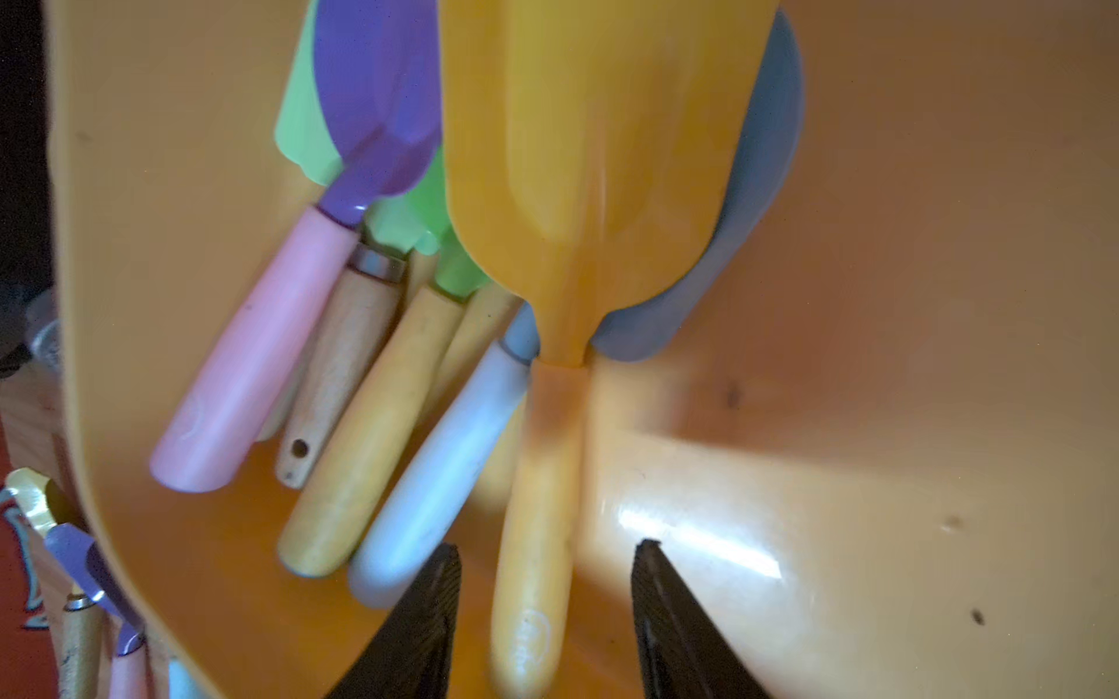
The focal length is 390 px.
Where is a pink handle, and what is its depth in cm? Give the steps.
Location: (200, 452)
Opposite edges: (177, 490), (336, 222)
Span in pixels = sqrt((336 - 177)^2 + (490 - 222)^2) = 312 px
Real span ≈ 10.0 cm
Depth = focal length * real span / span in pixels = 390 * 10.0 / 312 = 12.5 cm
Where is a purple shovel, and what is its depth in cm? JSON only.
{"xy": [375, 39], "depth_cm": 11.6}
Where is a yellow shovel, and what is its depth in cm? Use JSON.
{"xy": [596, 95], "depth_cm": 8.9}
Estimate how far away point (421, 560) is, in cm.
13.7
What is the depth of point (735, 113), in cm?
8.2
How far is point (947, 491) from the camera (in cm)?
9.7
